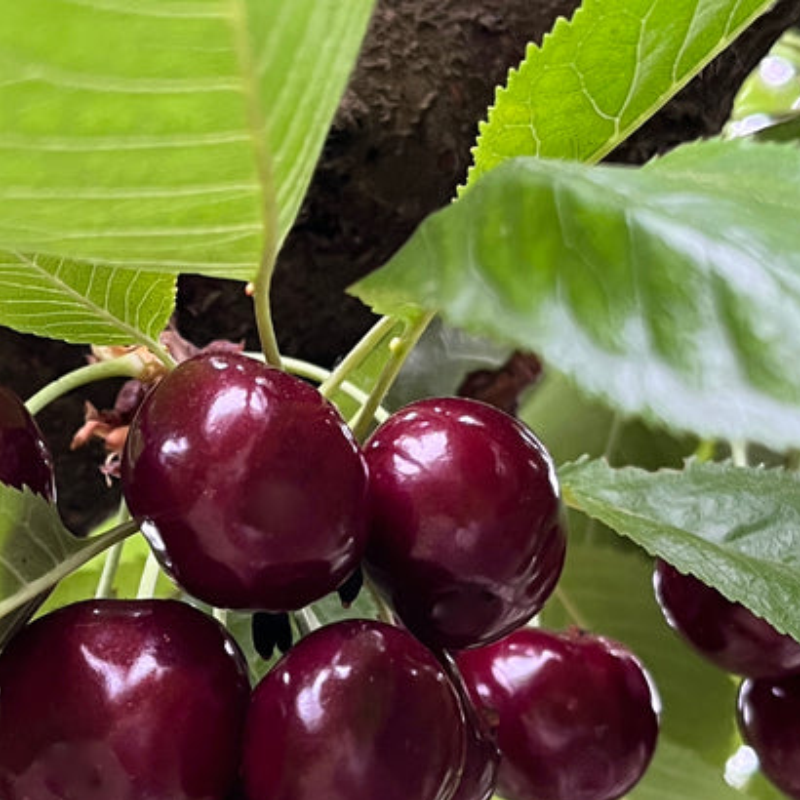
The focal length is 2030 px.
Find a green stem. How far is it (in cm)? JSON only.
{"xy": [389, 373], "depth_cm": 21.7}
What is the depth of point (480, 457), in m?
0.197
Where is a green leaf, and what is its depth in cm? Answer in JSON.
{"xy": [36, 287], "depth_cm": 21.0}
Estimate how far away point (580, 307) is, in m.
0.177
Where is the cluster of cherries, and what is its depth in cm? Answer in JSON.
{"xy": [336, 697], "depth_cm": 19.0}
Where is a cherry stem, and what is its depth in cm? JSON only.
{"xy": [90, 375], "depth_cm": 24.1}
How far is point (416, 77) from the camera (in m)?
0.298
